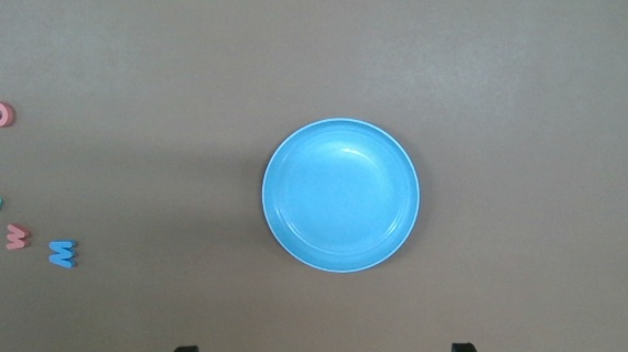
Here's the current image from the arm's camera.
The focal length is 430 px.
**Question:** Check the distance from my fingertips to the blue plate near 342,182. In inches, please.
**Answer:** 15.5 inches

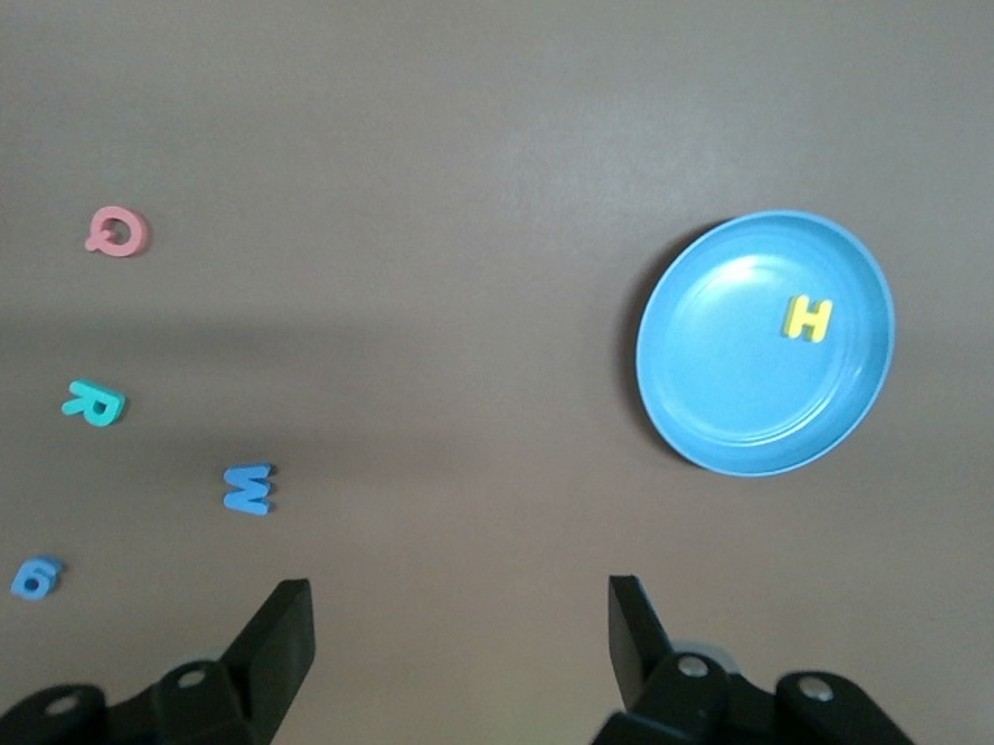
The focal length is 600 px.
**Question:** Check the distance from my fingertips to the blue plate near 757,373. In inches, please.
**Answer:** 14.5 inches

